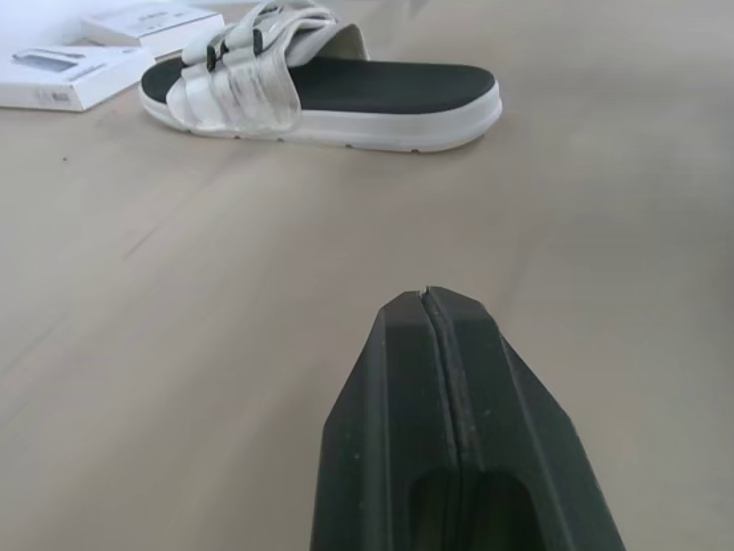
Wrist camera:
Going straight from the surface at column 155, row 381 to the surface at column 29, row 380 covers 2 in.
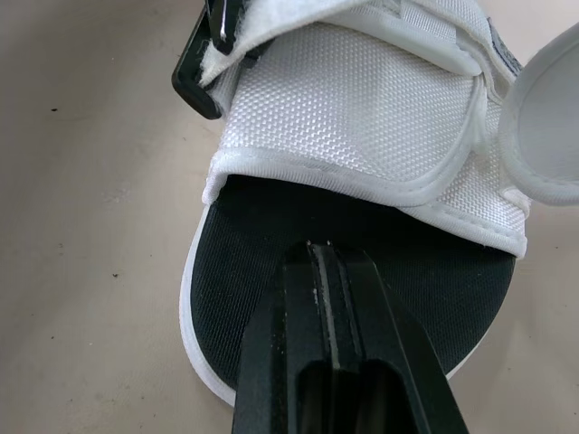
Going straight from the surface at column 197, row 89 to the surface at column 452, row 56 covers 3 in.
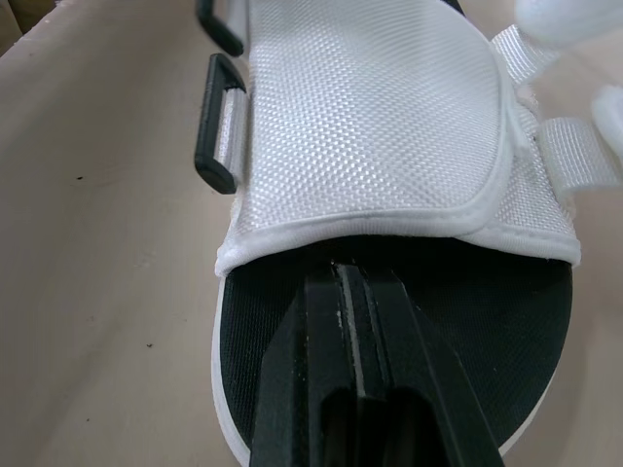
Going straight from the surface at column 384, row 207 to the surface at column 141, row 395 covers 3 in.
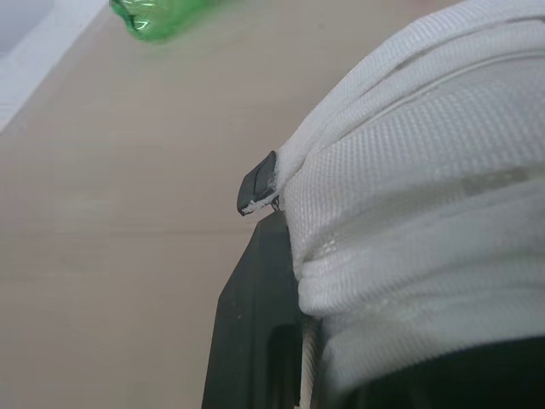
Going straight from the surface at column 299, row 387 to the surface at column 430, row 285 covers 1 in.
